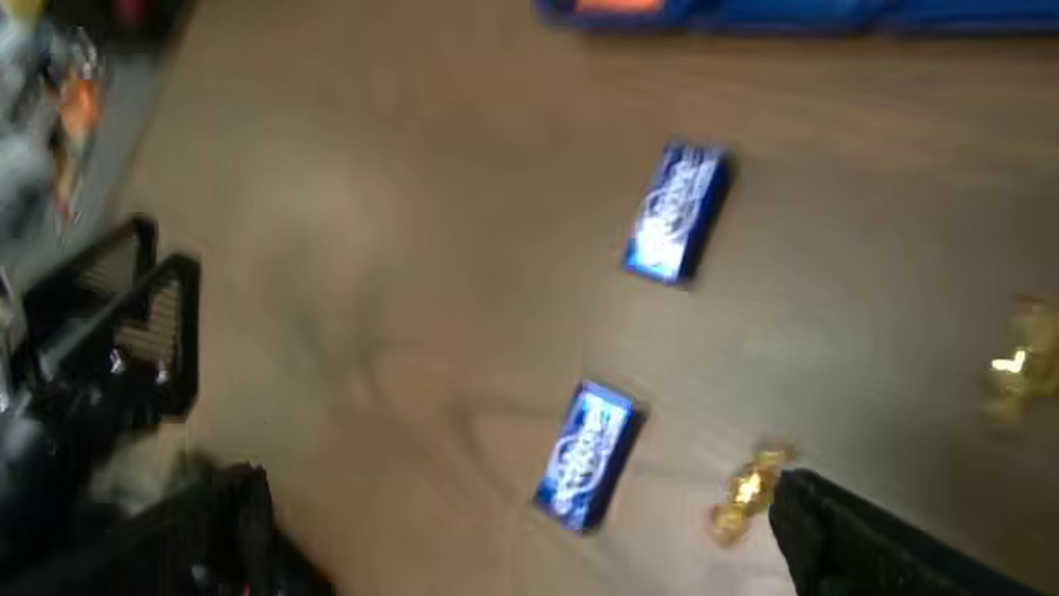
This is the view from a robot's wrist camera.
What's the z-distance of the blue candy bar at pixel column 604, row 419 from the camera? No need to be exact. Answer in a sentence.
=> The blue candy bar at pixel column 604, row 419 has a depth from the camera of 30 centimeters.
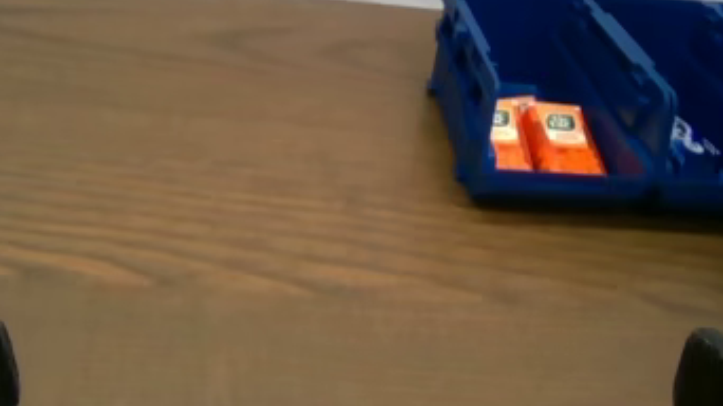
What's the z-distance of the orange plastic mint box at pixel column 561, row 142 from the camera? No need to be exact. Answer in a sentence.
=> The orange plastic mint box at pixel column 561, row 142 has a depth from the camera of 40 centimeters.
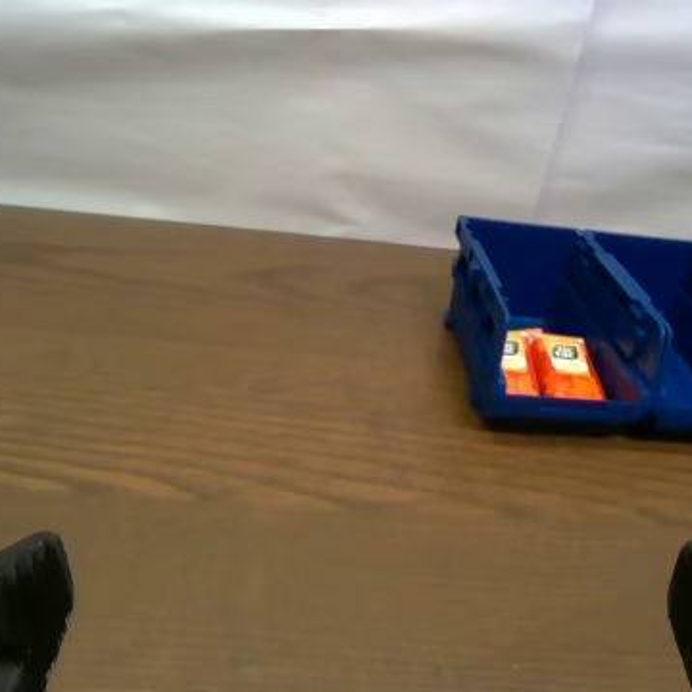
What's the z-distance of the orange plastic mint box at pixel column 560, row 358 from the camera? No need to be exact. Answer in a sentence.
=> The orange plastic mint box at pixel column 560, row 358 has a depth from the camera of 41 centimeters.
